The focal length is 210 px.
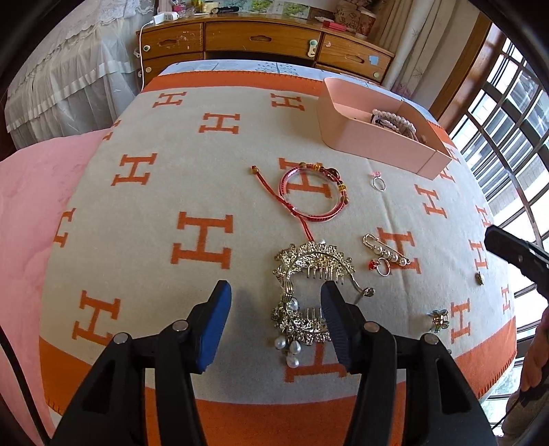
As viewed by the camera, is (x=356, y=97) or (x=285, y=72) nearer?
(x=356, y=97)

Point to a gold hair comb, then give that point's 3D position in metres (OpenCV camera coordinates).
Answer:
(309, 271), at (0.027, 0.029, 0.152)

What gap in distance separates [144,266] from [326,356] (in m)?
0.15

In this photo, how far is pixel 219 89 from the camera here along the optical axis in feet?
0.85

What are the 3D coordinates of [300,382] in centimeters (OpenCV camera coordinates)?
(1.9, 10.2, 11.7)

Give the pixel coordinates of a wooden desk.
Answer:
(260,36)

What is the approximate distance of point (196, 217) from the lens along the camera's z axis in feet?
0.53

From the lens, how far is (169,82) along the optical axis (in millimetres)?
266

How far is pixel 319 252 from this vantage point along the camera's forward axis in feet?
0.51

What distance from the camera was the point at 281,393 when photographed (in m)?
0.11

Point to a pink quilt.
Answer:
(40, 206)

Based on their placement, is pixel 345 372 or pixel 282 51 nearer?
pixel 345 372

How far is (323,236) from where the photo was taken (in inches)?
6.62

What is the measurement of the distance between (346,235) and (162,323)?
0.524 feet

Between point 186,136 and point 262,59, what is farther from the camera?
point 262,59

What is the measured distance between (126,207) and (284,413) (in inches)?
8.25

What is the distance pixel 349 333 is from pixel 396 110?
357mm

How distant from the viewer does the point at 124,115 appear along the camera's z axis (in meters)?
0.22

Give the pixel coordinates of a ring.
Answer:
(378,183)

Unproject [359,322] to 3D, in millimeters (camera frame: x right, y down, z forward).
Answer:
(37, 38, 79)

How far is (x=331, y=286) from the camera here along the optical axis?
0.11 metres

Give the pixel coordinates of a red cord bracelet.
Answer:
[309,192]

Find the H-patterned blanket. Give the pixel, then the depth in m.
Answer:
(192, 143), 0.199 m
